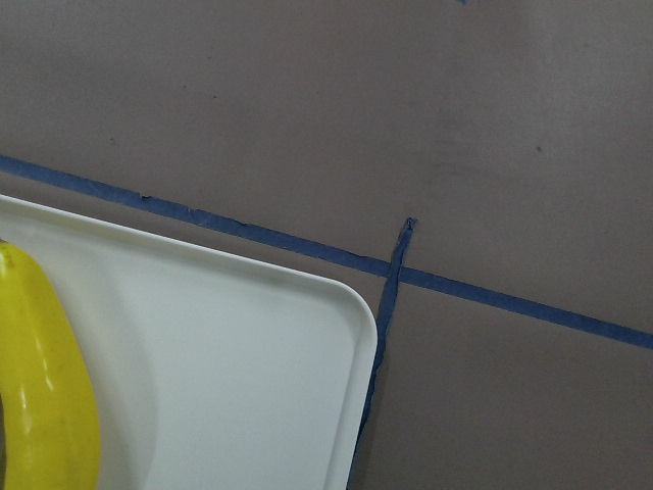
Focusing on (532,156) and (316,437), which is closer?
(316,437)

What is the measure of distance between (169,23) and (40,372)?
0.763 ft

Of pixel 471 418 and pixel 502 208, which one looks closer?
pixel 471 418

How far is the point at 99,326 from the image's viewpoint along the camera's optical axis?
0.919 feet

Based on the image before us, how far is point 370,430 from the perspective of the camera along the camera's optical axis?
0.283 metres

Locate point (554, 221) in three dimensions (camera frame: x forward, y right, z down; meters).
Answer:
(0.318, 0.153, -0.018)

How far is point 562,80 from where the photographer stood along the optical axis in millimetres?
339

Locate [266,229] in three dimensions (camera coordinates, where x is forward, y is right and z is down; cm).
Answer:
(30.0, -3.8, -1.2)

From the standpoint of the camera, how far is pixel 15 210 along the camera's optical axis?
28.5cm

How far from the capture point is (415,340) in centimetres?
29.5

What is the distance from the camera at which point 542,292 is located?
0.308 metres

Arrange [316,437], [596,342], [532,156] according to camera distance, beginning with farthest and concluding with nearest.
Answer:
[532,156] → [596,342] → [316,437]

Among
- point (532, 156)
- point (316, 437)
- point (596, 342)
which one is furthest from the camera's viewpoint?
point (532, 156)

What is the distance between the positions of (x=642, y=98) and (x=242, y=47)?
0.288m

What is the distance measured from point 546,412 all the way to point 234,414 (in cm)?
19.1

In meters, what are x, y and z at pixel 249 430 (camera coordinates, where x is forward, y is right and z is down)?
(0.276, -0.045, 0.106)

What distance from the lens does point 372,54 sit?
329 mm

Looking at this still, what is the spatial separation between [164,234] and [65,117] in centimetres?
10.0

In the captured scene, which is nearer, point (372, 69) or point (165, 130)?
point (165, 130)

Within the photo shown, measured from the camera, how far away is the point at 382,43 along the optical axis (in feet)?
1.088

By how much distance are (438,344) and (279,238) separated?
0.393 ft

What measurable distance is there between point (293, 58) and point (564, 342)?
0.259 metres

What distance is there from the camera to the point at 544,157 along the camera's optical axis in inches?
12.83
